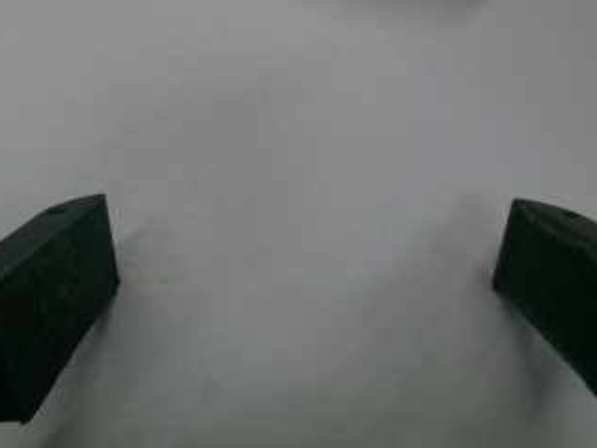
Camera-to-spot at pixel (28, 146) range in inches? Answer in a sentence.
The spot at pixel (28, 146) lies at roughly 4.3 inches from the camera.
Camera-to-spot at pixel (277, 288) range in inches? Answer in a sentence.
The spot at pixel (277, 288) lies at roughly 3.8 inches from the camera.
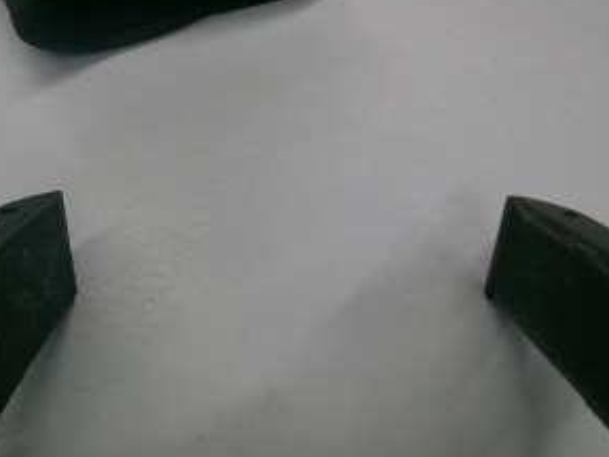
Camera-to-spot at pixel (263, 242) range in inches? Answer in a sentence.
The spot at pixel (263, 242) lies at roughly 4.1 inches from the camera.
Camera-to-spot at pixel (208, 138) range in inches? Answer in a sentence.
The spot at pixel (208, 138) lies at roughly 4.5 inches from the camera.
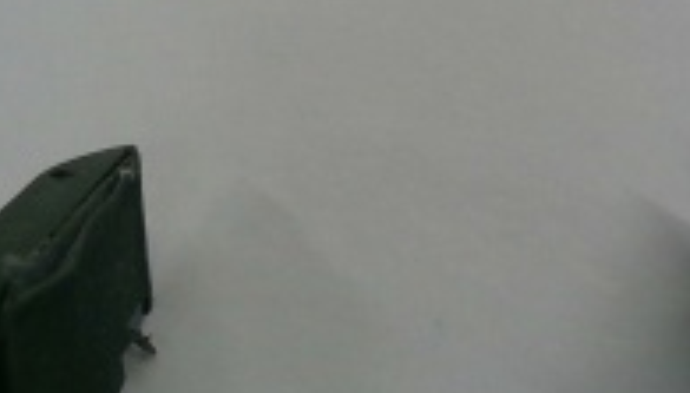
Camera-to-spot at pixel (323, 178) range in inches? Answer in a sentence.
The spot at pixel (323, 178) lies at roughly 4.5 inches from the camera.
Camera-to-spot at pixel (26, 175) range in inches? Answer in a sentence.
The spot at pixel (26, 175) lies at roughly 4.6 inches from the camera.
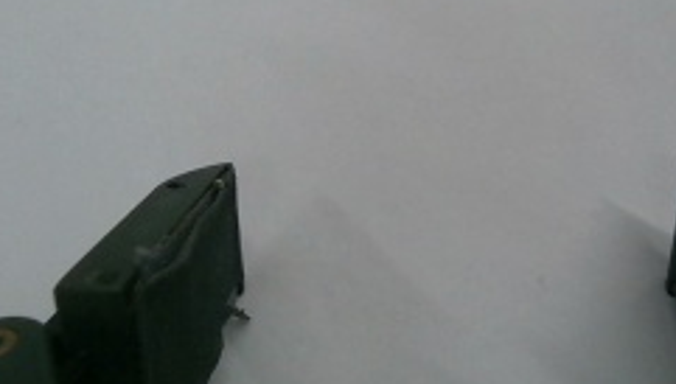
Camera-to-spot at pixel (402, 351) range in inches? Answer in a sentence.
The spot at pixel (402, 351) lies at roughly 4.0 inches from the camera.
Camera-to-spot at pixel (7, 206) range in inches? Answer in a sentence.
The spot at pixel (7, 206) lies at roughly 4.9 inches from the camera.
